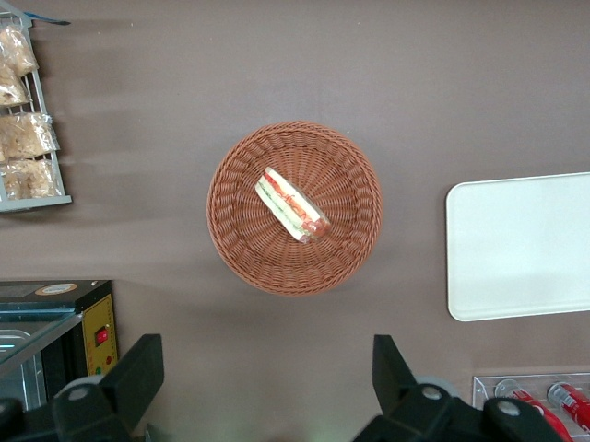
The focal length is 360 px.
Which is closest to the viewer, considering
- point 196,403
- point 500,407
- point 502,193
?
point 500,407

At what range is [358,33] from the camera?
580mm

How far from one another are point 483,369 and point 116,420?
74.3 cm

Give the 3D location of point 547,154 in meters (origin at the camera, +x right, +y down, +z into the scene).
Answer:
(0.429, -0.123, 0.611)

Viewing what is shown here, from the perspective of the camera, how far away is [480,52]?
0.586 meters

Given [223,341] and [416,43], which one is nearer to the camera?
[416,43]

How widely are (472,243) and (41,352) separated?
2.313 feet

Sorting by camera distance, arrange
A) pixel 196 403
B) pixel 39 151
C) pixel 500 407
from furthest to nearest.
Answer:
pixel 196 403 → pixel 39 151 → pixel 500 407

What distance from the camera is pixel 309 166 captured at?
1.967ft

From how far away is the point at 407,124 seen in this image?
602 mm

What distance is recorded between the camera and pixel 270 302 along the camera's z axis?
2.117ft

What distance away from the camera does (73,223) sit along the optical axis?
618 millimetres

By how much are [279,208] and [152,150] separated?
9.52 inches

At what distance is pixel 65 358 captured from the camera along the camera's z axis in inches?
20.68

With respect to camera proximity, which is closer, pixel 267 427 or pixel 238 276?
pixel 238 276

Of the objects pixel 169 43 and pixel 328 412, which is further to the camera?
pixel 328 412

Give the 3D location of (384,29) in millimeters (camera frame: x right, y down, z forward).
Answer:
(142, -321, 580)

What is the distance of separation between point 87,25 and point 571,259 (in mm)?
913

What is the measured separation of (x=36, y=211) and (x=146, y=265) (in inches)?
8.15

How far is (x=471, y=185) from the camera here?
2.016 ft

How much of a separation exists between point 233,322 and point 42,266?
35.1cm

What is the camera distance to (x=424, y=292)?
2.127ft

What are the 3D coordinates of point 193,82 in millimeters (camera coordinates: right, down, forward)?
(-172, -236, 585)
